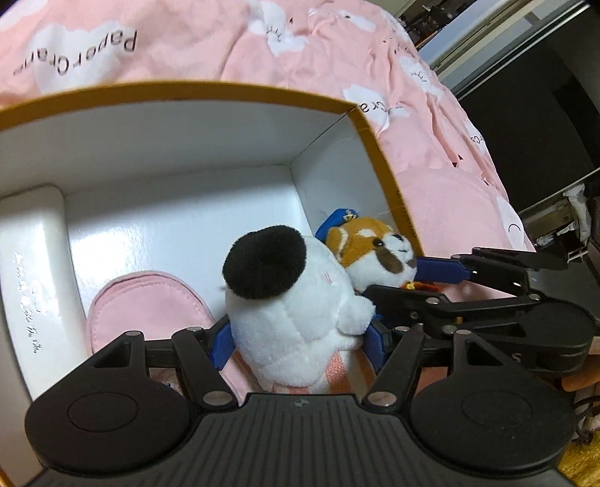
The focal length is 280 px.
which one is more distant the spot at 65,306 or the spot at 363,93 spot at 363,93
Is it more than 7 centimetres from the camera to the spot at 320,343? (Y/N) Y
what is distance between the spot at 331,162 and the spot at 363,93
Give it in centimeters. Leave out the unit. 26.3
What is the distance between the spot at 267,180 and the spot at 320,343, measured point to point? Give it in centimeters. Leave out the unit. 19.9
Checking: how far is the spot at 267,180 from my camera right now? Give it in centimeters. Leave out the unit. 27.9
From the camera's point of view, is the spot at 331,162 or the spot at 85,323 farther away? spot at 331,162
Is the spot at 151,38 in excess of 14 centimetres from the lens? (Y/N) Y
